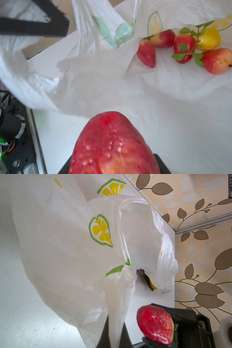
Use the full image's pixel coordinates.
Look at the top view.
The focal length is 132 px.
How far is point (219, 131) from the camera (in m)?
0.26
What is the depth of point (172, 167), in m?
0.25
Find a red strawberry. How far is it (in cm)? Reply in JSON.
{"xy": [113, 161], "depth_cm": 6.3}
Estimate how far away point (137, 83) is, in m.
0.34
